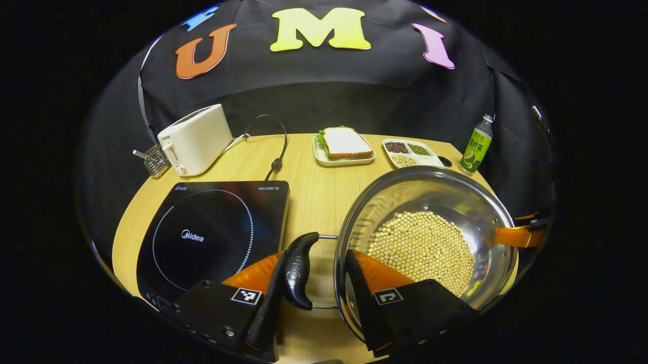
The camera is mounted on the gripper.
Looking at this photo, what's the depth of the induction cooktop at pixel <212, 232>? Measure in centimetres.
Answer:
Maybe 16.5 cm.
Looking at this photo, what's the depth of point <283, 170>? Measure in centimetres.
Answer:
Maybe 34.6 cm.
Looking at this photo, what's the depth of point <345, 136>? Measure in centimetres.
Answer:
Maybe 38.4 cm.
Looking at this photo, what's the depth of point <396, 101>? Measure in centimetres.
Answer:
Maybe 47.3 cm.
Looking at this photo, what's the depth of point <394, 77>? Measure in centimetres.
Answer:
Maybe 40.7 cm.
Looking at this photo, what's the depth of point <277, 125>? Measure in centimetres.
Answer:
Maybe 53.3 cm.
